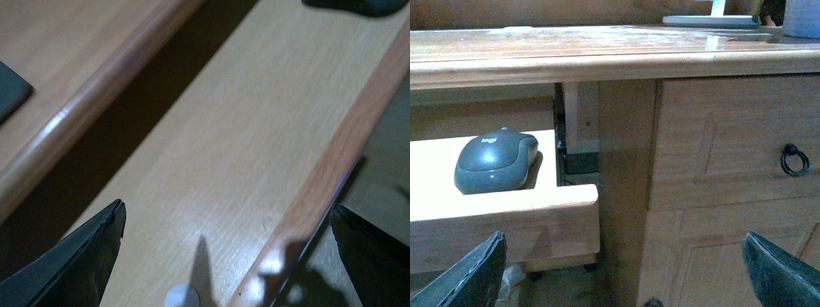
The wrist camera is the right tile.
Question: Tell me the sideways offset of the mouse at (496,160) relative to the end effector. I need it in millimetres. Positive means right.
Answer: -82

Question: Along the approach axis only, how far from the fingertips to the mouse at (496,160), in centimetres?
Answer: 11.2

